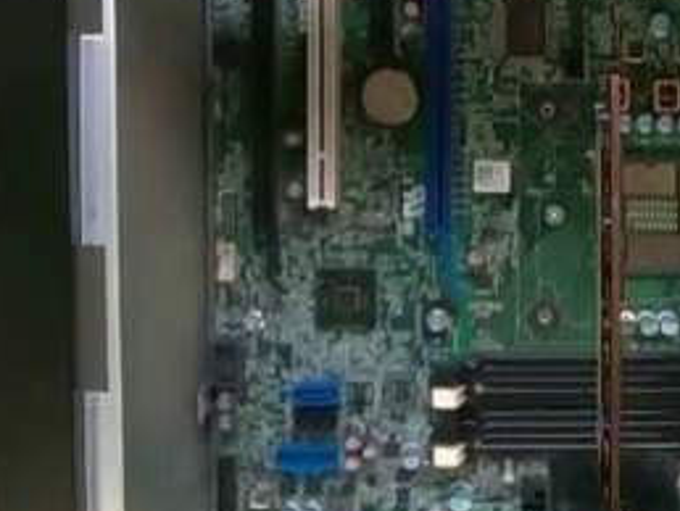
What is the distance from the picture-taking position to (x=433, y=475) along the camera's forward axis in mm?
391

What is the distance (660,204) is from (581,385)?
7.2cm

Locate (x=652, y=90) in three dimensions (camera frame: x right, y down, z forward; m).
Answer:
(0.111, -0.059, 0.358)

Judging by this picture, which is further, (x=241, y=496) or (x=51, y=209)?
(x=241, y=496)

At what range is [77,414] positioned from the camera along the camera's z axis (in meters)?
0.24

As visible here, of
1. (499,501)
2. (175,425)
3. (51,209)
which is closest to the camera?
(51,209)

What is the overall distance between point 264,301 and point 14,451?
0.513 feet

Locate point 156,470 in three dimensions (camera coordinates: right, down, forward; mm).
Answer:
(-55, 66, 346)

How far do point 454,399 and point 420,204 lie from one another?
0.07 m

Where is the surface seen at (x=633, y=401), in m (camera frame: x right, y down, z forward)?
(0.106, 0.053, 0.372)

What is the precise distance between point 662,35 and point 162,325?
0.640 feet

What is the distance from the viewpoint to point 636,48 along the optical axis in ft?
1.17

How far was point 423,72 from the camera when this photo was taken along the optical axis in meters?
0.37

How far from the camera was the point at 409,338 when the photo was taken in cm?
38.6

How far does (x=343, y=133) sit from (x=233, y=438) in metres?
0.12

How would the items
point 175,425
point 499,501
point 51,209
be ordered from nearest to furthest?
point 51,209, point 175,425, point 499,501

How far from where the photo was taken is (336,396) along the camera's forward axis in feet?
1.27

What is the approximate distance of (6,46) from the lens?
0.750 feet

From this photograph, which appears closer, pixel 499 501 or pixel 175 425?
pixel 175 425

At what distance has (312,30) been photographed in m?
0.36

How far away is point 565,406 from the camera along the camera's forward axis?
37.5 cm

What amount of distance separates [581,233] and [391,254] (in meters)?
0.07
